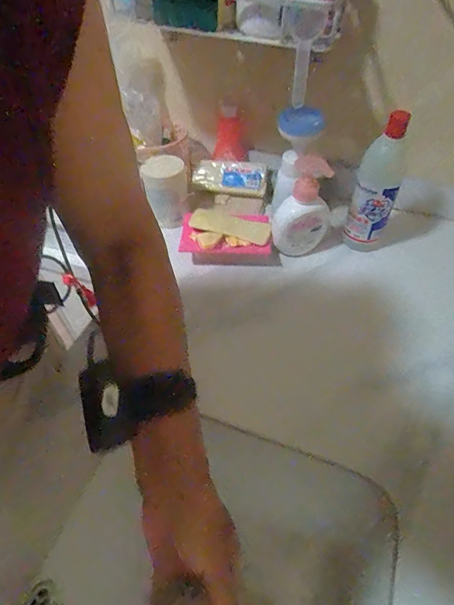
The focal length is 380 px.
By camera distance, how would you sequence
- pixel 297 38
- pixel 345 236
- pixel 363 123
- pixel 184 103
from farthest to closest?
pixel 184 103
pixel 345 236
pixel 363 123
pixel 297 38

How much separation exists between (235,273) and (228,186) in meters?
0.190

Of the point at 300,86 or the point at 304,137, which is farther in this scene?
the point at 304,137

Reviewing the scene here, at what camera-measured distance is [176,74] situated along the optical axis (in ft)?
2.228

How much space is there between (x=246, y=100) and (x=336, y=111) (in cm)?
15.0

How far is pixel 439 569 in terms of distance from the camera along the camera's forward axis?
36.1 centimetres

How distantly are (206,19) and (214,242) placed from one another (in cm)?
28.7

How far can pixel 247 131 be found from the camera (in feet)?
2.216

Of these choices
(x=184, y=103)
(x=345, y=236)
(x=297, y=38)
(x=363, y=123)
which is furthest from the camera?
(x=184, y=103)

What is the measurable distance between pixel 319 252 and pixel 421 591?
45.2 centimetres

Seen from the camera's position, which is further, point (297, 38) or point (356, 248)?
point (356, 248)

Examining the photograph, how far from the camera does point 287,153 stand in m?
0.582

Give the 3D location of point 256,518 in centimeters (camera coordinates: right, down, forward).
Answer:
(3.5, 25.8, 44.8)

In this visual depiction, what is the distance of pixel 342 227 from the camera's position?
61.8cm

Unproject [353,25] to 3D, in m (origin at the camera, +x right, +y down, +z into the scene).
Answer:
(0.182, -0.397, 0.540)

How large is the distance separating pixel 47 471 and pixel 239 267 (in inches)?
15.17

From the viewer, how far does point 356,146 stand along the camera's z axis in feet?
1.877

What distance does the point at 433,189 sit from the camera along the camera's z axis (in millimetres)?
703

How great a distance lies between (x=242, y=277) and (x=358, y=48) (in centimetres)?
37.6

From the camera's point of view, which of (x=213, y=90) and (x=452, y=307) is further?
(x=213, y=90)

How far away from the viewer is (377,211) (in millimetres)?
561

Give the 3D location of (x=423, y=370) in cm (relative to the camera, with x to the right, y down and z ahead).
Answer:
(26.8, 9.2, 51.4)

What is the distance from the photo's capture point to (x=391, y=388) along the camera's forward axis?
0.519 meters
